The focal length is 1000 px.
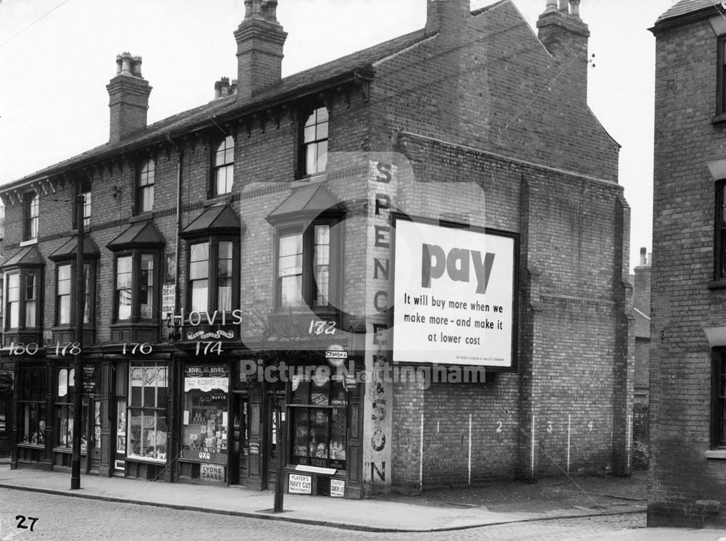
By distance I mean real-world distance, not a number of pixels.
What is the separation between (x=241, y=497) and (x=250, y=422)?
8.83 feet

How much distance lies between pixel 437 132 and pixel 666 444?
30.6ft

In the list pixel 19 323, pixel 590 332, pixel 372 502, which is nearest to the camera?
pixel 372 502

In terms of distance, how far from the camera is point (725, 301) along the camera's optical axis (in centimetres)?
1586

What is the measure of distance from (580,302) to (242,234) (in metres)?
8.60

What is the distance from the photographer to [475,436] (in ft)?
74.3

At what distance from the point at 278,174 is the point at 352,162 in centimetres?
287

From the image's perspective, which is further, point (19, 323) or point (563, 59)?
point (19, 323)

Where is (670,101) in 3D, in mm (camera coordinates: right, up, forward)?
(5209, 2860, 16875)

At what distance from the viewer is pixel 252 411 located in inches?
958

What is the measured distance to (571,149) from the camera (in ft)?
84.0

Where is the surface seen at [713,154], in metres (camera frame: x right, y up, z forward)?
(5.72, 1.90, 16.25)

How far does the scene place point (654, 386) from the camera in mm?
16609

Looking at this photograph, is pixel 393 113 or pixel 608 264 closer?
pixel 393 113

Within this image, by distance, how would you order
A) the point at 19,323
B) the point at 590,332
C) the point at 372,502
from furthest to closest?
the point at 19,323 → the point at 590,332 → the point at 372,502

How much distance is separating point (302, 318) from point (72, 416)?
12577 mm

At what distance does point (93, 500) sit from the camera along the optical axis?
904 inches

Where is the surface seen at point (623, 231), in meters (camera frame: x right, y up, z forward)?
(6.80, 1.02, 26.03)

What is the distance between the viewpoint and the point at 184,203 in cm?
2700

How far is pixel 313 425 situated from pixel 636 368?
19833 millimetres

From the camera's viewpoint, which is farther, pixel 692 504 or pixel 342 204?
pixel 342 204

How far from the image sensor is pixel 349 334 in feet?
69.0

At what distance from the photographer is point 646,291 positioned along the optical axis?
44.9 meters
